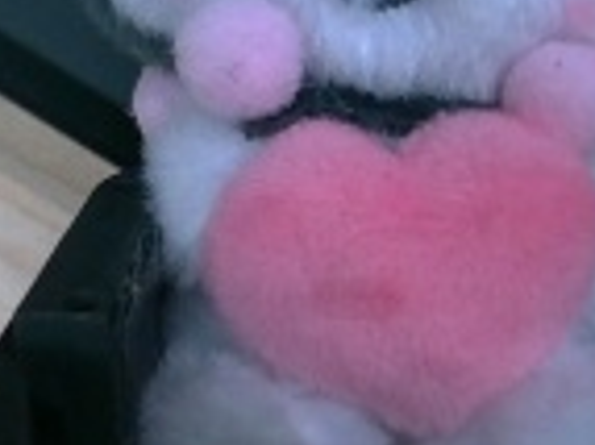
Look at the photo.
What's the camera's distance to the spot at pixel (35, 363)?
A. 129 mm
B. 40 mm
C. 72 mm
C.
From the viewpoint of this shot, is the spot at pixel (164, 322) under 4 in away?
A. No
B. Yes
B.
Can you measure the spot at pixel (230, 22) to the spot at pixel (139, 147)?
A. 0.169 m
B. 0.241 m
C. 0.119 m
C.
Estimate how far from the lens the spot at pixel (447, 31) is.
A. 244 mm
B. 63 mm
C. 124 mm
B.
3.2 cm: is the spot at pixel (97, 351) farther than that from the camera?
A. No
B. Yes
B.
